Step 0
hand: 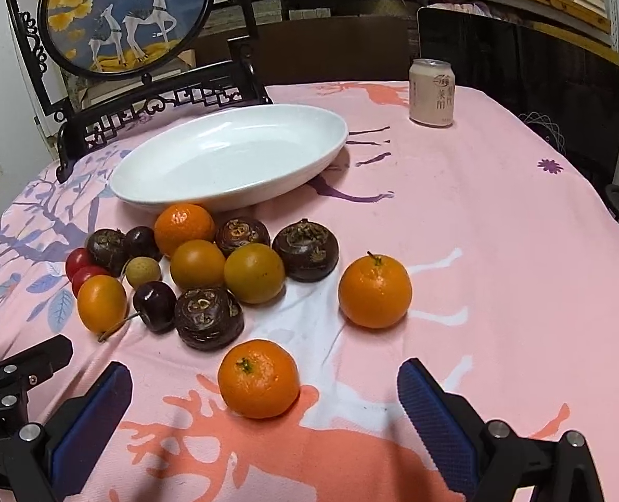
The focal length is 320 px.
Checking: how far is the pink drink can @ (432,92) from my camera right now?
14.3 inches
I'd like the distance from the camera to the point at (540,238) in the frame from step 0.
8.4 inches
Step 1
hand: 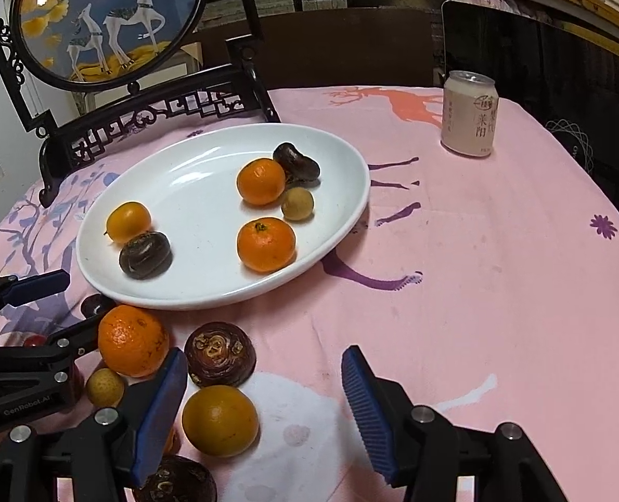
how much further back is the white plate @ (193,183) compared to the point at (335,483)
7.7 inches
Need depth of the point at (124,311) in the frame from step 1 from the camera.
6.4 inches
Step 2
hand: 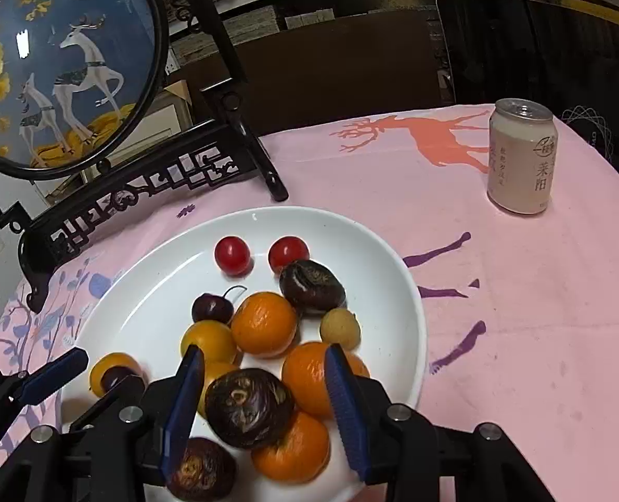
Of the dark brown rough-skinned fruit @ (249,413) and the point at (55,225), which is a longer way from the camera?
the point at (55,225)
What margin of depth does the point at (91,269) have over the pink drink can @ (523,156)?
5.1 inches
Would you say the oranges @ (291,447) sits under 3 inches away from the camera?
no
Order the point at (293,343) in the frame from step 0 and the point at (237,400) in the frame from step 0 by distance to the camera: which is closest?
the point at (237,400) in the frame from step 0
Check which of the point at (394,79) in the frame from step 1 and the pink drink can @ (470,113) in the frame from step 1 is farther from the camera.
the point at (394,79) in the frame from step 1
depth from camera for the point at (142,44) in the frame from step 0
15.7 inches
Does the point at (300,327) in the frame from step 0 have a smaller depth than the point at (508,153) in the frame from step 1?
yes
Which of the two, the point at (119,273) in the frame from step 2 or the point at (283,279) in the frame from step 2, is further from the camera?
the point at (119,273) in the frame from step 2
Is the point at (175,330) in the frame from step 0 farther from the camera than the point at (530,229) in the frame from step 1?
no
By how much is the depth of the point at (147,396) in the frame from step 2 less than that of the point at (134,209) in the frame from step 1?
6.2 inches
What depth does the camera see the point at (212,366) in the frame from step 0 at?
6.4 inches
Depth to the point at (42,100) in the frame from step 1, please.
35.8 inches
